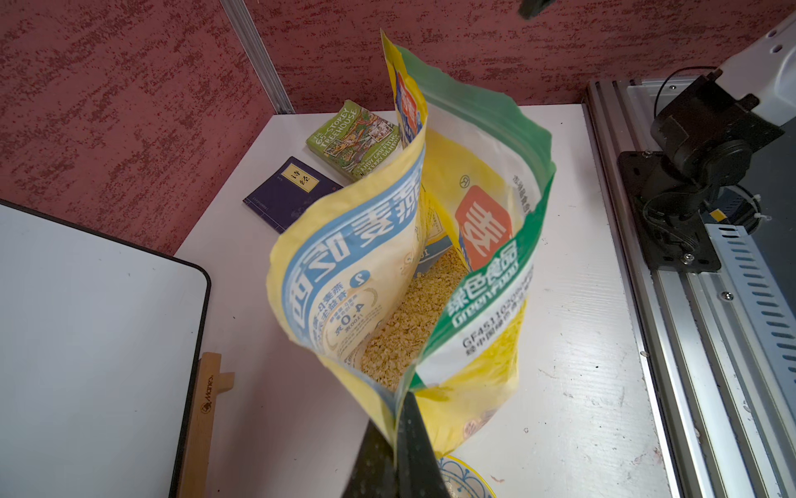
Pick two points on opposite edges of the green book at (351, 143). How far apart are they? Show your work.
True size ≈ 13.4 cm
Opposite edges: (331, 164), (378, 117)
Apparent size = √((378 - 331)² + (164 - 117)²) = 66 px
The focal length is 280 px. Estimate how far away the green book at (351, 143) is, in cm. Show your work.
Depth = focal length × true size / apparent size = 280 × 13.4 / 66 = 56.8 cm
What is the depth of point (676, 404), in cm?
27.6
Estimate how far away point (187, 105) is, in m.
0.529
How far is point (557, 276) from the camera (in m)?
0.367
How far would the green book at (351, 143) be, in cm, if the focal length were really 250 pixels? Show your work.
Depth = focal length × true size / apparent size = 250 × 13.4 / 66 = 50.8 cm
